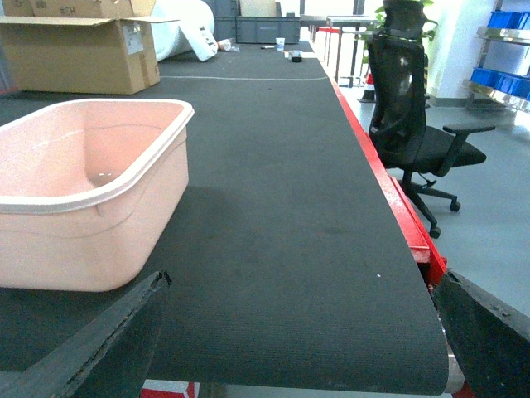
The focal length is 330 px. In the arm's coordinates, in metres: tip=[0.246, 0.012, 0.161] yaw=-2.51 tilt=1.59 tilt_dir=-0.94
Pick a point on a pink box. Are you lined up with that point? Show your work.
Pink box: pixel (87, 195)
Spot straight below the gripper: below the image
Offset right in the image ≈ -0.168 m
Offset up in the image ≈ 0.174 m
Image right, in the arm's axes = (cos(yaw), sin(yaw)) = (cos(-2.51), sin(-2.51)) = (-0.807, -0.590)
Image up, in the arm's axes = (-sin(yaw), cos(yaw)) = (0.590, -0.807)
Move = offset right · image right + offset up · image up = -0.168 · (-0.807, -0.590) + 0.174 · (0.590, -0.807) = (0.238, -0.041) m
New position = tip + move = (0.246, 0.012) + (0.238, -0.041) = (0.484, -0.029) m
Distance to move = √(0.238² + (-0.041)²) = 0.242 m
Lined up (within 0.02 m)? 0.242 ≥ 0.02, so no
